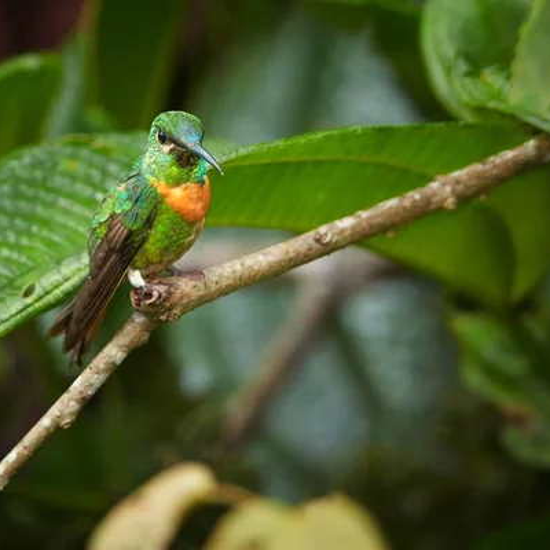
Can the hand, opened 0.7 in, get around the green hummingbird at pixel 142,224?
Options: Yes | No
No
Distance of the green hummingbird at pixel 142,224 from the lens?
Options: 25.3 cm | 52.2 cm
52.2 cm
